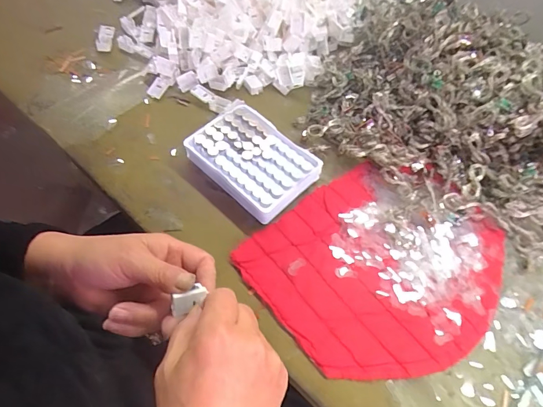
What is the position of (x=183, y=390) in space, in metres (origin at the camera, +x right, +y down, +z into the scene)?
(-0.050, 0.106, 0.213)

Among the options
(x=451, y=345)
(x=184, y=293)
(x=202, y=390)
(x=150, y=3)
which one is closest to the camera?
(x=202, y=390)

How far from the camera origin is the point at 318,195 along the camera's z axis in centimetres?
43.2

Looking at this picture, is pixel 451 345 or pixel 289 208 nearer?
pixel 451 345

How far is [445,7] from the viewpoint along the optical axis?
1.600 feet

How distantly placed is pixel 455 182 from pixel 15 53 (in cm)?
60.1

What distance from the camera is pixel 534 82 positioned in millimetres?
423

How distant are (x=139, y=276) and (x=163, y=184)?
0.528ft

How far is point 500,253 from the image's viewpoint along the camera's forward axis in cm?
41.3

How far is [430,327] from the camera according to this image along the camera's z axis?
36.1cm

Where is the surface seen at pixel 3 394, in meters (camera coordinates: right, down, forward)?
(-0.134, 0.096, 0.188)

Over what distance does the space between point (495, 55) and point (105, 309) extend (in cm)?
52.0

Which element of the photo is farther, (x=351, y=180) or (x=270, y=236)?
(x=351, y=180)

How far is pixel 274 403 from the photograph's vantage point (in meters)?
0.236

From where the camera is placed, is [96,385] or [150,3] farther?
[150,3]

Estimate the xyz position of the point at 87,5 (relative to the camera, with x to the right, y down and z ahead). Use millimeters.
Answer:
(-300, -324, 614)

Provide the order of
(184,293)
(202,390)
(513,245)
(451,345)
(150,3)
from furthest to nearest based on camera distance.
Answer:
(150,3), (513,245), (451,345), (184,293), (202,390)

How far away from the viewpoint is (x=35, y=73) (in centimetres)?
50.8

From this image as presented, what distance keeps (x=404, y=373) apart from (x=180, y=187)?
29.5 centimetres

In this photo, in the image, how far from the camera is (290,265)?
380 millimetres

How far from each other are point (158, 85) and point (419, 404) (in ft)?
1.575

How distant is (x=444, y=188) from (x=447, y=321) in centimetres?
15.3

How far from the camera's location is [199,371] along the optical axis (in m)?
0.214
